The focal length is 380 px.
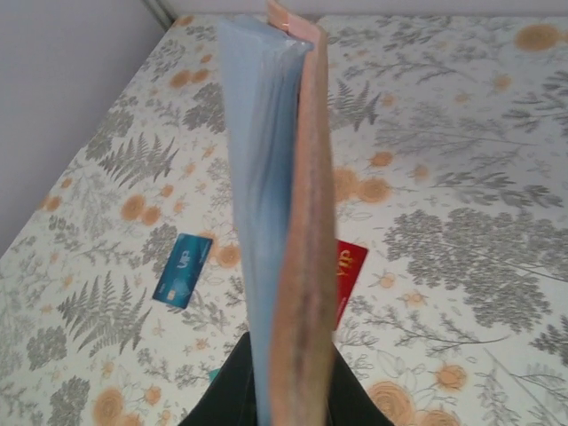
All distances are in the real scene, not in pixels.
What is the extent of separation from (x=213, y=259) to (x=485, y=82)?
355 mm

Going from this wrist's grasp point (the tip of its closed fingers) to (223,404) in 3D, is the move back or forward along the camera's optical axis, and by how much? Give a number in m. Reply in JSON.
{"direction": "back", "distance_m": 0.036}

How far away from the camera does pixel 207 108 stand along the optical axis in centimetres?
56.7

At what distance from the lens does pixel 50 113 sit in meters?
0.632

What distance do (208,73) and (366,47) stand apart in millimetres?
253

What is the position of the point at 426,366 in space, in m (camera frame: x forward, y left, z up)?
(0.307, -0.115, -0.124)

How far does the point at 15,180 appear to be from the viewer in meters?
0.616

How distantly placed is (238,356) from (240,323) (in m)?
0.321

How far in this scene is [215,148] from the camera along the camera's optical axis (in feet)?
1.704

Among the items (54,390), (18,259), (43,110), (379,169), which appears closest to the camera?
(379,169)

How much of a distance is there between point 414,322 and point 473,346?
4.7 cm

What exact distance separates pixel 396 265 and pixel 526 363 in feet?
0.403

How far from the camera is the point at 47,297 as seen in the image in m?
0.511

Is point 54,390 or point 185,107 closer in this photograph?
point 54,390

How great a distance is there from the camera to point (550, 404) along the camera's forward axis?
266 mm

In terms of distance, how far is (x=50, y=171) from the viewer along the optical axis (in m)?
0.655

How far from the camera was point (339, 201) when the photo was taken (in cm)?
40.7

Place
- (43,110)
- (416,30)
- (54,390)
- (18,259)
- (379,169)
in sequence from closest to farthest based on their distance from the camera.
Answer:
(379,169)
(54,390)
(416,30)
(18,259)
(43,110)

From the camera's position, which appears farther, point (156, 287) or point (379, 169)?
point (156, 287)

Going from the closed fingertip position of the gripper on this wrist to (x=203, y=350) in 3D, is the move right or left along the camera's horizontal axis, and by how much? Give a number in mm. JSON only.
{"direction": "left", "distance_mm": 84}

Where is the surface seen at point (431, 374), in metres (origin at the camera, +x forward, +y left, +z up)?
(0.303, -0.118, -0.129)

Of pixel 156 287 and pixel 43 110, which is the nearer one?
pixel 156 287

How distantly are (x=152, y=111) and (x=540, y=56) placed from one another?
1.737ft

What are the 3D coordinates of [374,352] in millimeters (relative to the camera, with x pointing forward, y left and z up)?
(326, -78, -120)

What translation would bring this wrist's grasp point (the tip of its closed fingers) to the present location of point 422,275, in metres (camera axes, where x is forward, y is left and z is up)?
(0.245, -0.122, -0.021)

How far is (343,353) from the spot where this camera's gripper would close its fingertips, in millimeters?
261

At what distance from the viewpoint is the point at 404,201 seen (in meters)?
0.379
